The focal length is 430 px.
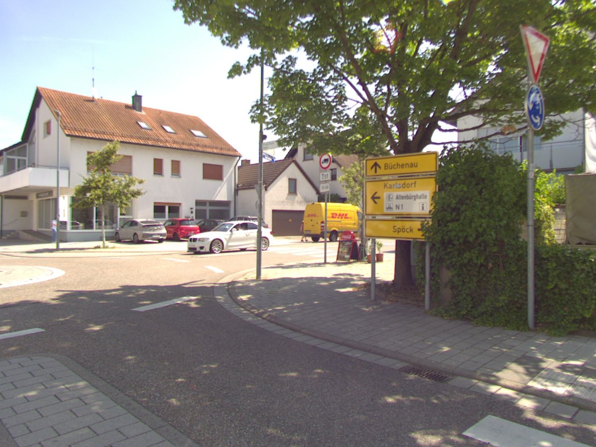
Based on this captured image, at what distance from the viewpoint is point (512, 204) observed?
6534mm

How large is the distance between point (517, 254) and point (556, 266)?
63cm

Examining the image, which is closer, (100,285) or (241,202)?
(100,285)

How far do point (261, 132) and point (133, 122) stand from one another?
1016 inches

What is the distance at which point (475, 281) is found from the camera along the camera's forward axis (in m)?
6.78

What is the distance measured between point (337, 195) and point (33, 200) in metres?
25.5

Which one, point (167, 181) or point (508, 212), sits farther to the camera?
point (167, 181)

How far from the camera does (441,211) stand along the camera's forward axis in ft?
22.1

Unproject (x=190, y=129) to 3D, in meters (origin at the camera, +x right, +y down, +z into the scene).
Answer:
(-9.37, -7.93, 37.01)

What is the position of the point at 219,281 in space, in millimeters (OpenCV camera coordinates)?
(-2008, 1428, 10998)

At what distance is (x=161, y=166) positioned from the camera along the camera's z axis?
3136 centimetres

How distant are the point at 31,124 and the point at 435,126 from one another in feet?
114

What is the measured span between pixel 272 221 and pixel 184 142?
9.16 metres

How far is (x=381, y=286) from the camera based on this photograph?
988 cm

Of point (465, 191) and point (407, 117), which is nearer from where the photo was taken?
point (465, 191)

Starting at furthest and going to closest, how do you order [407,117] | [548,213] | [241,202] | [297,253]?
[241,202] > [297,253] > [407,117] > [548,213]

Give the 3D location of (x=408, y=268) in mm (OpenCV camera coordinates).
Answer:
(3493, 1388, 13907)

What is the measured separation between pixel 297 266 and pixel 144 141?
784 inches

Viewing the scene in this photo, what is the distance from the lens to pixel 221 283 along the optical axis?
1077 centimetres

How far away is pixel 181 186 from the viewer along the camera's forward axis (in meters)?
32.3

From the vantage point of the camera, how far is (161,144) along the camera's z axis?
3118cm

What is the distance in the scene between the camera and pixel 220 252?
61.5 feet

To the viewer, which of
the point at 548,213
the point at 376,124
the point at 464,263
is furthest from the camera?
the point at 548,213
